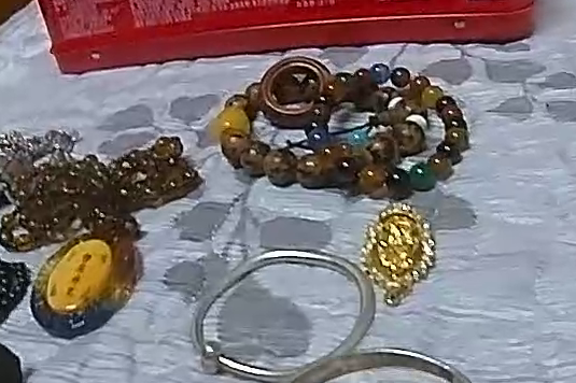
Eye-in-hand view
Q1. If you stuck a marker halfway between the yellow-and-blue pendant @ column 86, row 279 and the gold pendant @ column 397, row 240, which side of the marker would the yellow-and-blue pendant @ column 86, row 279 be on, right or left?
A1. Left.

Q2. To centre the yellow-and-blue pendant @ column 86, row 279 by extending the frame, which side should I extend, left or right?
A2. Left.

